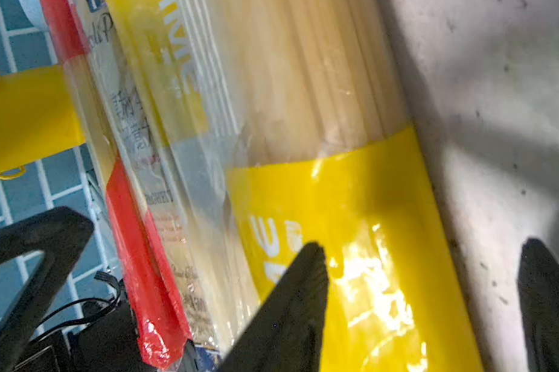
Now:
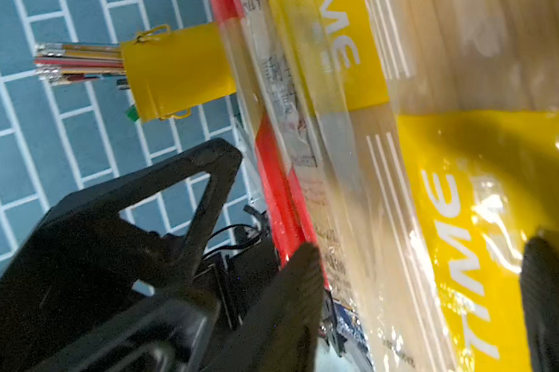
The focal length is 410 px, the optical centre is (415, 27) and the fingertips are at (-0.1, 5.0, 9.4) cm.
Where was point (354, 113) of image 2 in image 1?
[206, 136]
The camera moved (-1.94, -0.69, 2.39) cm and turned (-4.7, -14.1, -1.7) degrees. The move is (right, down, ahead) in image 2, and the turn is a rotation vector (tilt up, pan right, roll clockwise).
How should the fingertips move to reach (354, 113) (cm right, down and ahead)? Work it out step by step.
Same point in image 1: (206, 136)
Lens distortion: small
With the camera's turn undone = (206, 136) rotated by (4.7, 14.1, 1.7) degrees = (321, 89)
Shift in x = 321 − 354 = -33 px
Pixels from centre = 321 − 415 = -94 px
Depth = (focal length × move right − pixels from centre × move ahead) ÷ shift = (410 × (-1.94) − (-94) × 2.39) ÷ (-33) = (-795.4 − (-224.66)) ÷ (-33) = -570.74 ÷ (-33) = 17.3 cm
Right of the camera ≈ -2.6 cm
Down from the camera ≈ 3.4 cm
From the fingertips = (right, down, depth) − fingertips = (-2.6, 3.4, 17.3) − (-0.1, 5.0, 9.4) = (-2.5, -1.6, 7.9) cm
Between the fingers? no
